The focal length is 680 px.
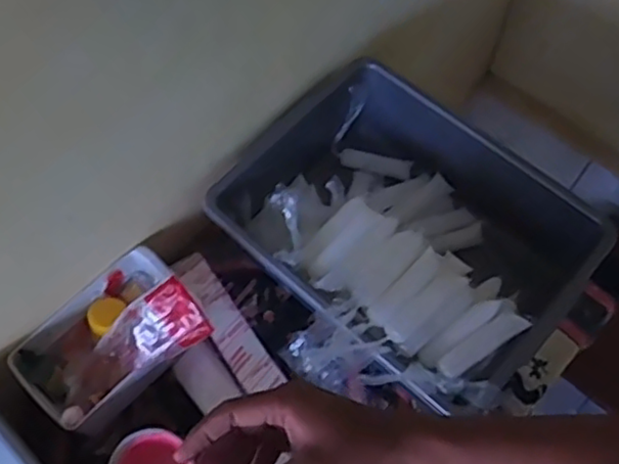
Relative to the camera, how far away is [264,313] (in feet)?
2.750

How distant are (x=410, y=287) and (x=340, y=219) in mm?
114

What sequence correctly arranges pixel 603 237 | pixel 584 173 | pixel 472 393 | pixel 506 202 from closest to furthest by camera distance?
pixel 472 393, pixel 603 237, pixel 506 202, pixel 584 173

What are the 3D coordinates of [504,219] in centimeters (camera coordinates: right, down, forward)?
(24.8, -1.6, 86.8)

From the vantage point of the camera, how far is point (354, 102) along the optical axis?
0.894 metres

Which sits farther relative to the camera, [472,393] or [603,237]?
[603,237]

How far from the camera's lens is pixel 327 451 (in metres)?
0.444

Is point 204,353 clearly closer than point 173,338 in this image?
No

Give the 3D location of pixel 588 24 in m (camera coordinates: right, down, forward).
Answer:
(0.500, -0.373, 1.229)

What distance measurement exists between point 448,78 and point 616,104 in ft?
1.026

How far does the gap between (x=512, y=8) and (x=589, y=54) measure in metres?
0.166

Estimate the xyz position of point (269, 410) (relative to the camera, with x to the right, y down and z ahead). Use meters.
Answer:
(-0.027, 0.123, 0.466)

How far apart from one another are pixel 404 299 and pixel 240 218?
0.218 m

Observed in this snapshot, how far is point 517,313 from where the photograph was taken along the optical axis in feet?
2.385

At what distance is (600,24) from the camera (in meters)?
1.206

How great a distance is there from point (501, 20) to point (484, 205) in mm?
564

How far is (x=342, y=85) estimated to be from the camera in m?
0.885

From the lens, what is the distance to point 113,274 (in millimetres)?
775

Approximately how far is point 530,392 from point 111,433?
0.487m

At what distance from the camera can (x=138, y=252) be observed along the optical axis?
0.784 m

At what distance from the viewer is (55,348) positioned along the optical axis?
77.5 centimetres

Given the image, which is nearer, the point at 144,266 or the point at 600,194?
the point at 144,266

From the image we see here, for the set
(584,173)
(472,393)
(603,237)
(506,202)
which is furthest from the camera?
(584,173)
